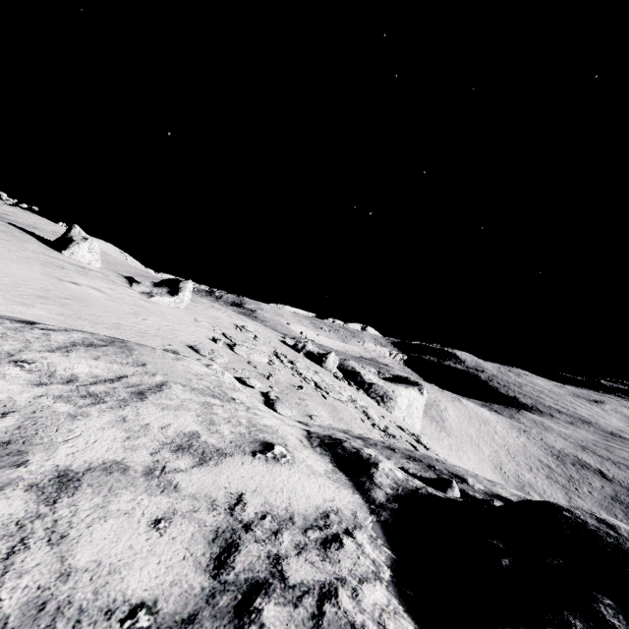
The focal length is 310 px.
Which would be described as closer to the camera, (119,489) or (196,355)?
(119,489)

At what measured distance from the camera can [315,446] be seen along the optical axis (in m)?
8.52

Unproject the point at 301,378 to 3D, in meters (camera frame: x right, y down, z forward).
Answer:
(-1.05, 5.09, 24.88)

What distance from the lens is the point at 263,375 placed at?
1908cm

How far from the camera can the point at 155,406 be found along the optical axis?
6863 mm

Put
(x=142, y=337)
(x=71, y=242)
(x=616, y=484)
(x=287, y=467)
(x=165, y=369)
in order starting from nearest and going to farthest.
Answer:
1. (x=287, y=467)
2. (x=165, y=369)
3. (x=142, y=337)
4. (x=71, y=242)
5. (x=616, y=484)

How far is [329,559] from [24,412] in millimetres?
5430

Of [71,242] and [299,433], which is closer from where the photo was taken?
[299,433]

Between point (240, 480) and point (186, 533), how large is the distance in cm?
141

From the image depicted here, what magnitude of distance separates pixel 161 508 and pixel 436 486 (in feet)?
25.9

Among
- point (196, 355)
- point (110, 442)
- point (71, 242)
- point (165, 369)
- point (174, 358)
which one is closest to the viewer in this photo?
point (110, 442)

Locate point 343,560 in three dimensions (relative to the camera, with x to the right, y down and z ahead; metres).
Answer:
(0.41, 3.52, 4.49)

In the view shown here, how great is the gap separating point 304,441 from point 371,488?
2.26 m

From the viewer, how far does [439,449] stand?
171 feet

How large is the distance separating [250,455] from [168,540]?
2.40 m

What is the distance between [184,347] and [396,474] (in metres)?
11.9

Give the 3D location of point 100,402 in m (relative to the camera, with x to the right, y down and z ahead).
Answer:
(-4.29, 1.76, 6.31)

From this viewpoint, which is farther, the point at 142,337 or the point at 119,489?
the point at 142,337

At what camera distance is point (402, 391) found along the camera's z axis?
2012 inches

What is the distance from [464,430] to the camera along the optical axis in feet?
236

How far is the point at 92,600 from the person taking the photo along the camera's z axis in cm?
316

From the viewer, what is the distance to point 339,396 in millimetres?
25531

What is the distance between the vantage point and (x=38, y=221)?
129ft
